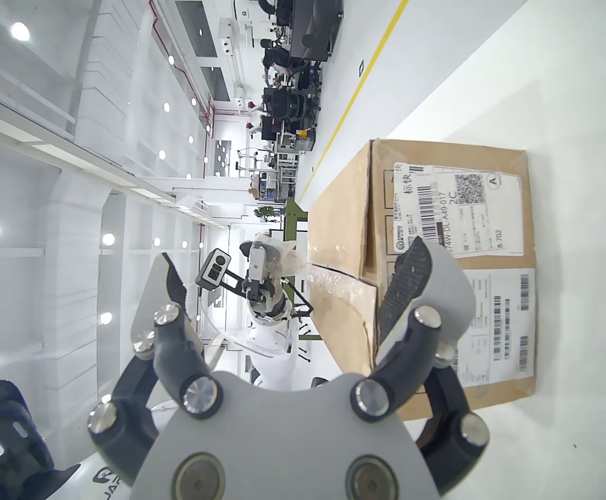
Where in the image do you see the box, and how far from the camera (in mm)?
(340,213), 257 mm

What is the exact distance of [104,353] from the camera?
14.048 feet

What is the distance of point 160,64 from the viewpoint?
4855 mm

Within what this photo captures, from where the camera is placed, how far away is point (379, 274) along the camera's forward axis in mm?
180

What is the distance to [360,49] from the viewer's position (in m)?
2.07

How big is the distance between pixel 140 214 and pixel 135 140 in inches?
62.46

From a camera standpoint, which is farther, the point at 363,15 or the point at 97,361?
the point at 97,361

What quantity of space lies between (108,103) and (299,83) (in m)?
3.36

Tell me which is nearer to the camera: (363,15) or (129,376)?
(129,376)

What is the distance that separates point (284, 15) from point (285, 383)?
12.289ft

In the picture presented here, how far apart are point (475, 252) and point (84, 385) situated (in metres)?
6.01

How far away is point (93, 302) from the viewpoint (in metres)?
4.10

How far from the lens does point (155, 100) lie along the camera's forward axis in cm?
483.6

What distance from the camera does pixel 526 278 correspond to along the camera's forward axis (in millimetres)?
194

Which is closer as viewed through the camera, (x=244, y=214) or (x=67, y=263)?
(x=67, y=263)

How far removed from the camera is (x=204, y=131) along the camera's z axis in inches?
265.74

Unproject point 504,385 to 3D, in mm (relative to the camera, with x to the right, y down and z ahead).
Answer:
(195, 132, 186)

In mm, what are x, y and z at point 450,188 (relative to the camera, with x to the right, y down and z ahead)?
(138, -46, 189)
